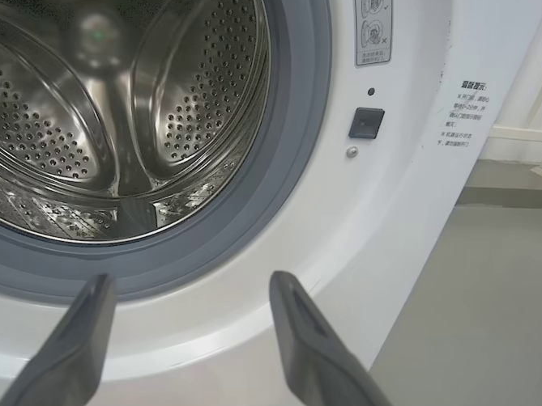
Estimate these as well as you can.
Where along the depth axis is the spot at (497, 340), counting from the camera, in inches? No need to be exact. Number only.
33
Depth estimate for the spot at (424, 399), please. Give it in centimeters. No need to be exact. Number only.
68
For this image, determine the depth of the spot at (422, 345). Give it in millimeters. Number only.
792
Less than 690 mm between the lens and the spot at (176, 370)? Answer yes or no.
Yes
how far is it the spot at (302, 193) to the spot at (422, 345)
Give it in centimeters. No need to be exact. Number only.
60
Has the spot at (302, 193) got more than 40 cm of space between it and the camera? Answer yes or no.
No
